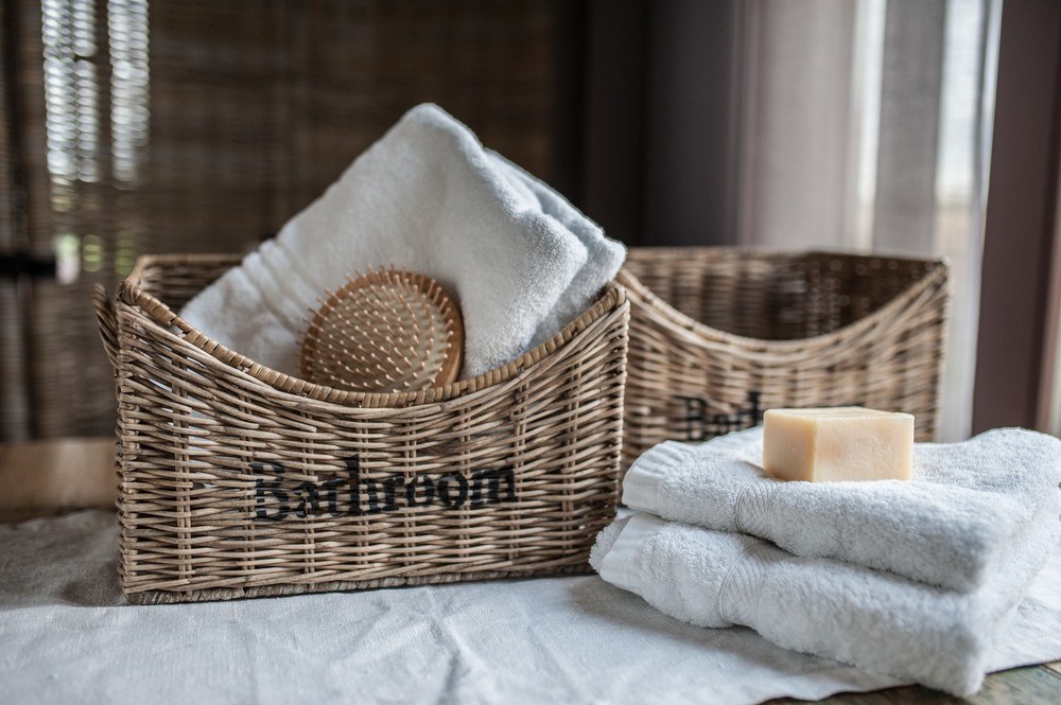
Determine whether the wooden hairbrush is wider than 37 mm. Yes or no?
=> yes
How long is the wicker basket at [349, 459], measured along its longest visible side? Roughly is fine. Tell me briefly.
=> Somewhere around 256 mm.
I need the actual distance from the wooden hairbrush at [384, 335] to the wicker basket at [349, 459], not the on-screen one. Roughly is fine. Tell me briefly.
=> Looks like 86 mm.
